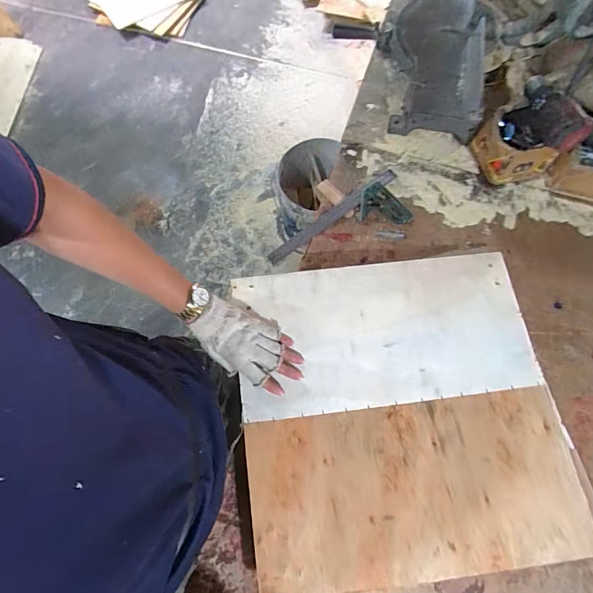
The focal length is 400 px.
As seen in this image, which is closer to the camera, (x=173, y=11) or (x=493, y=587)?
(x=493, y=587)

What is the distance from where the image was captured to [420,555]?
531mm

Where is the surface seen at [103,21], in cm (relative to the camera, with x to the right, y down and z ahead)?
(-90.4, -128.3, 183.5)

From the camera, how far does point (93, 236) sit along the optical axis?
0.431 meters

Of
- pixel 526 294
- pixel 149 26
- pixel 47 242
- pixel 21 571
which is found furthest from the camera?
pixel 149 26

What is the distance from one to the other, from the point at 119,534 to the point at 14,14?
2.529 meters

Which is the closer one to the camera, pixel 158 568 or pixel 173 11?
pixel 158 568

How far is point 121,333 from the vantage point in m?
0.427

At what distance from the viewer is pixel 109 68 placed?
5.737ft

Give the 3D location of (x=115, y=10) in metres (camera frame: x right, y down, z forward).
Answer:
(-0.847, -1.329, 1.830)

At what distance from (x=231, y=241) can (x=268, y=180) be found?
28.7 cm

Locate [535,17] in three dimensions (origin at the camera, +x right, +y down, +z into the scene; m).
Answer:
(0.430, -0.504, 0.748)

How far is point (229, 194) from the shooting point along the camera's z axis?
1.569m

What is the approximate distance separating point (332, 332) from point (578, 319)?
15.76 inches

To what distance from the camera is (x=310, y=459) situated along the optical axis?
1.855 ft

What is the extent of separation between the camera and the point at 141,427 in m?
0.343

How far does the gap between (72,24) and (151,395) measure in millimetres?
2206

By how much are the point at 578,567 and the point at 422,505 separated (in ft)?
0.733

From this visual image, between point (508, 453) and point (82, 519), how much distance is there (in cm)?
55.3

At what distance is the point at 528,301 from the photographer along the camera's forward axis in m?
0.684

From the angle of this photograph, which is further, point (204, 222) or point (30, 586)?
point (204, 222)

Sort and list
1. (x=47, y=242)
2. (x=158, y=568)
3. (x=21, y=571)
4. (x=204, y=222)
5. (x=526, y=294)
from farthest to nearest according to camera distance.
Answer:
(x=204, y=222) → (x=526, y=294) → (x=47, y=242) → (x=158, y=568) → (x=21, y=571)

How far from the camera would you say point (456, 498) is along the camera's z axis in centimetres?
55.8
